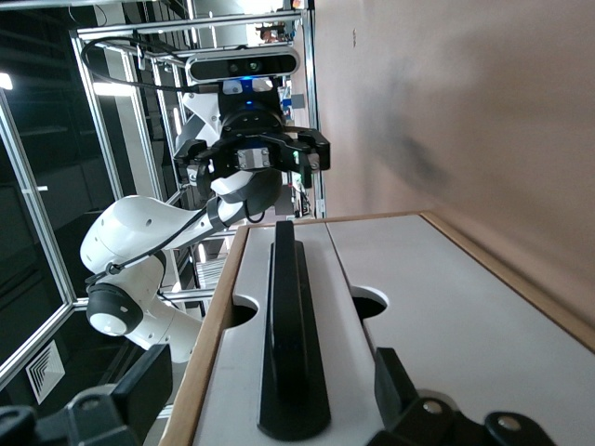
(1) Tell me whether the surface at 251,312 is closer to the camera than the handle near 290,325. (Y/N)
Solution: N
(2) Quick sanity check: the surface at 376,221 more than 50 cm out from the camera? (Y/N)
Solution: N
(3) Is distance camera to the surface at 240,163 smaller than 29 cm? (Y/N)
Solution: N
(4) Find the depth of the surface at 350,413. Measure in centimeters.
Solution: roughly 13.9 cm
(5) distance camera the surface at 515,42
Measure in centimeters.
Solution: roughly 21.0 cm
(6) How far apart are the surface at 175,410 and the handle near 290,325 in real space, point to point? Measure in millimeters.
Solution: roughly 58 mm
